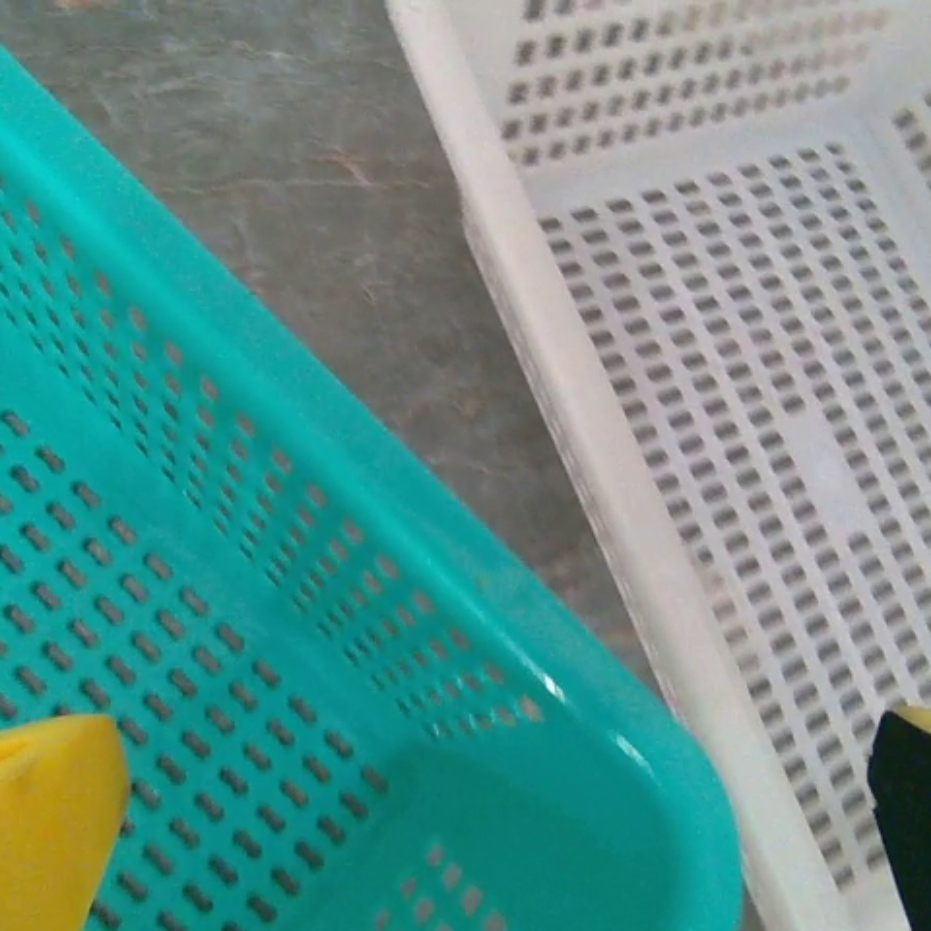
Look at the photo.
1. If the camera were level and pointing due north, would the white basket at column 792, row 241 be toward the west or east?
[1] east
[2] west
1
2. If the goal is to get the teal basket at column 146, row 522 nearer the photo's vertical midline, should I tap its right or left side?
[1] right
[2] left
2
